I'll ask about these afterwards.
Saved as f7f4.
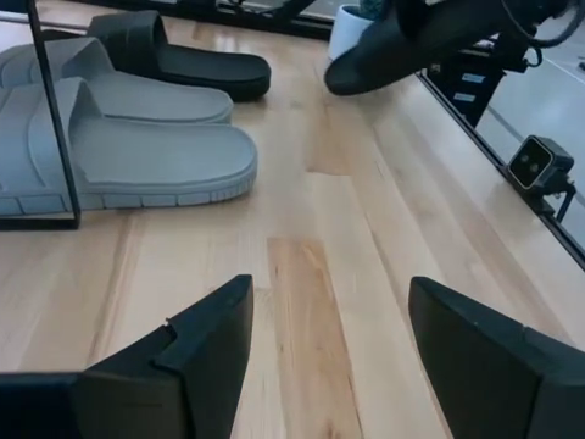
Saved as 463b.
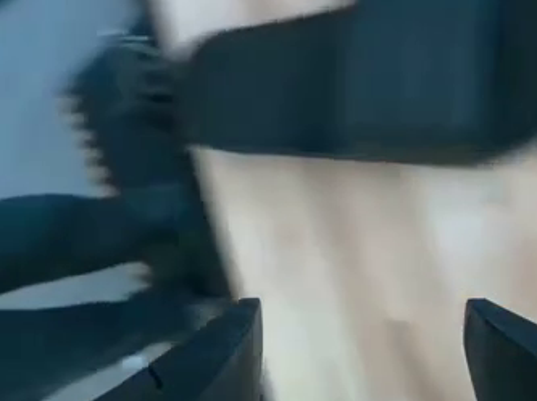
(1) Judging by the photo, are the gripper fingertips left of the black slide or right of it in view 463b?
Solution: Left
